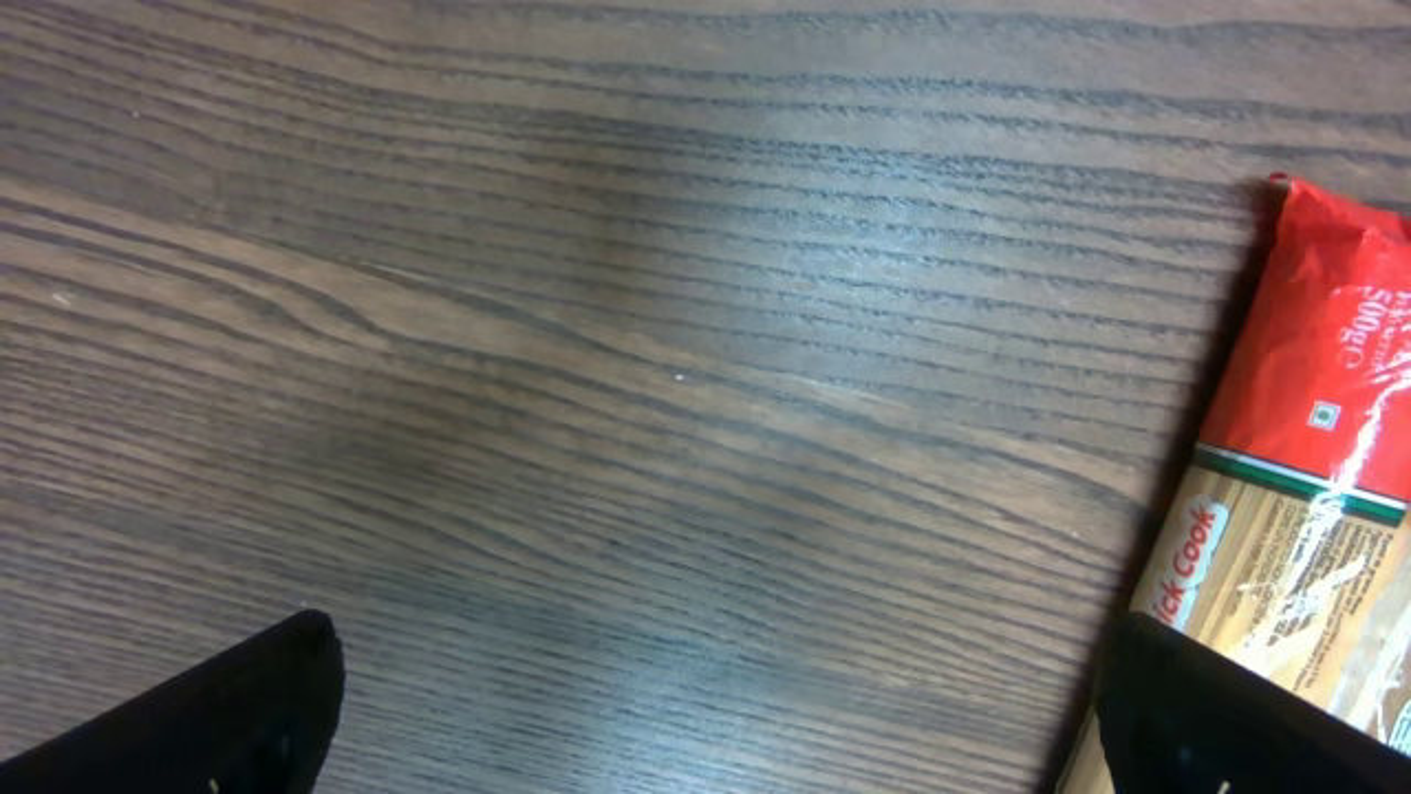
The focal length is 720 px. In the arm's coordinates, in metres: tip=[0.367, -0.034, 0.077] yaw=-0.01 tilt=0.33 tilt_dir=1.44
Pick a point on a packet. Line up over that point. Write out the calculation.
Packet: pixel (1275, 581)
Going straight down, the gripper lands at: (690, 492)
Gap right in the image ≈ 0.128 m
Gap up in the image ≈ -0.013 m
Image right, in the arm's axes = (cos(yaw), sin(yaw)) = (cos(-0.01), sin(-0.01)) = (1.000, -0.010)
Image up, in the arm's axes = (-sin(yaw), cos(yaw)) = (0.010, 1.000)
Move = gap right × image right + gap up × image up = 0.128 × (1.000, -0.010) + (-0.013) × (0.010, 1.000) = (0.128, -0.014) m
Goal = tip + move = (0.367, -0.034) + (0.128, -0.014) = (0.495, -0.048) m
Length of the move = √(0.128² + (-0.014)²) = 0.129 m
Lined up before moving (within 0.02 m)? 0.129 ≥ 0.02, so no
